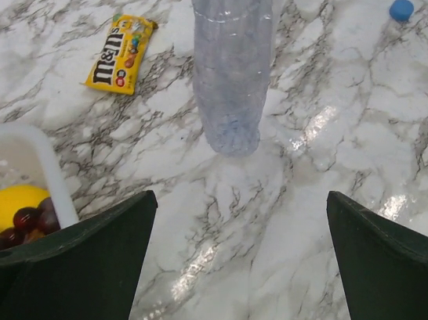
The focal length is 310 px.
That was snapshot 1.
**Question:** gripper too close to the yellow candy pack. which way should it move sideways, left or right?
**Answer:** right

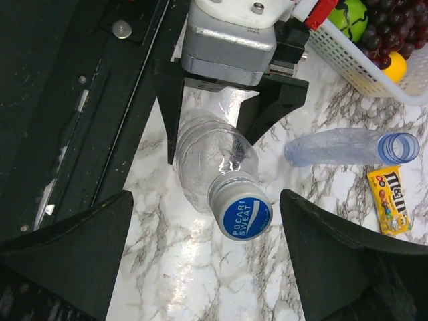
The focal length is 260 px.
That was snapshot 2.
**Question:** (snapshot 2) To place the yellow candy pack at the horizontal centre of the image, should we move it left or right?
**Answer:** left

